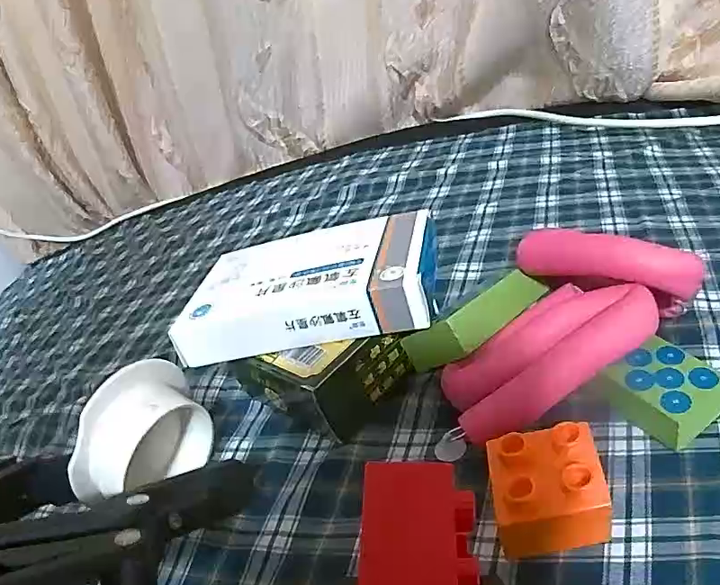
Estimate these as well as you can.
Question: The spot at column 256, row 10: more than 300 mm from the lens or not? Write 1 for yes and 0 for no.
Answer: 1

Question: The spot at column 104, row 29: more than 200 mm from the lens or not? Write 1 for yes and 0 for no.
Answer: 1

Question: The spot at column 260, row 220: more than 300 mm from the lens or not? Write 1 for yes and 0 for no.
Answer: 1

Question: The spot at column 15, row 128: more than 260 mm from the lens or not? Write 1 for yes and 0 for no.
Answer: 1

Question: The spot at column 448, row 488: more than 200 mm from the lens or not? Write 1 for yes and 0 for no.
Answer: 0

